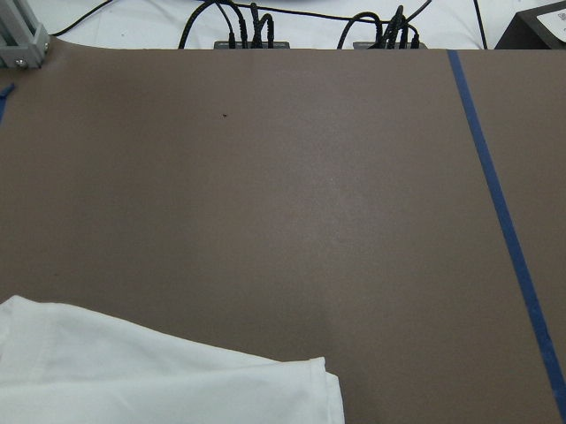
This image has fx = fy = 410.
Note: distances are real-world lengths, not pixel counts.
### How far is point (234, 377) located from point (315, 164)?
16.9 cm

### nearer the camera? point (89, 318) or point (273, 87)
point (89, 318)

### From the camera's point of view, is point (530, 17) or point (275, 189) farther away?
point (530, 17)

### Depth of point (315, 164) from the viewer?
32.8 cm

